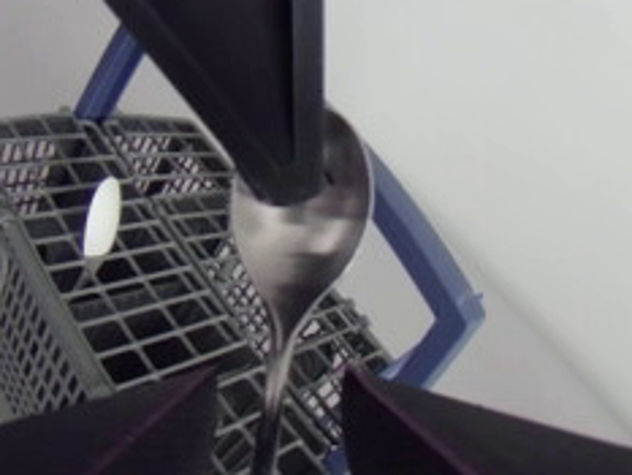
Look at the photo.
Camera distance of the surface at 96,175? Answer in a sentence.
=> The z-distance from the camera to the surface at 96,175 is 287 millimeters.
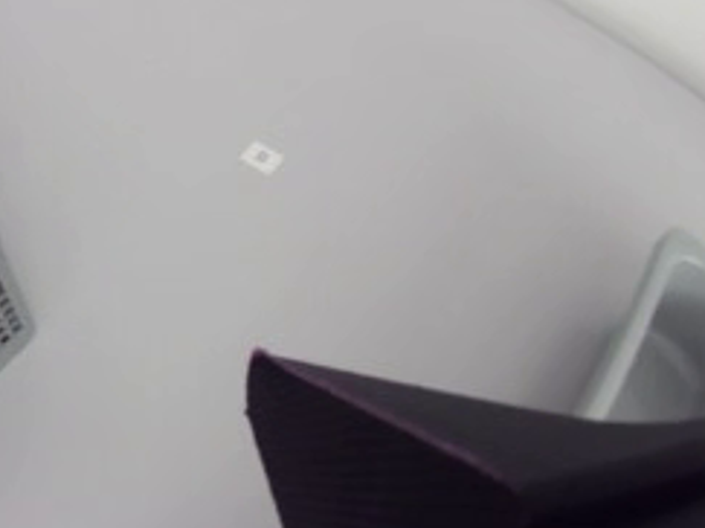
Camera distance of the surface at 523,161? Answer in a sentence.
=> The z-distance from the camera to the surface at 523,161 is 377 millimeters.
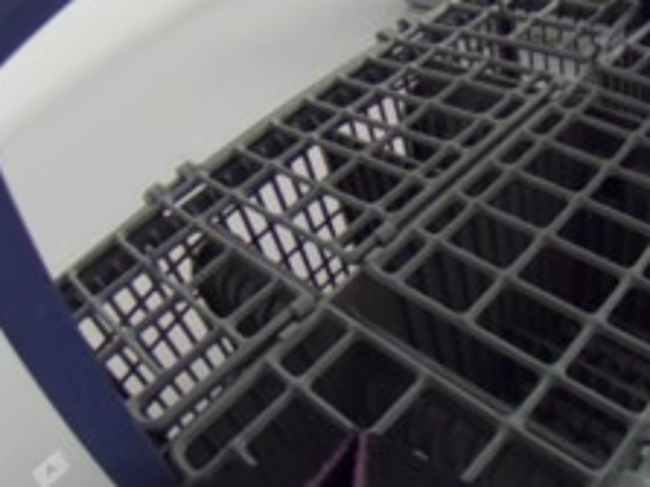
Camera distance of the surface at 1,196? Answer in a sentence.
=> The z-distance from the camera to the surface at 1,196 is 83 millimeters.
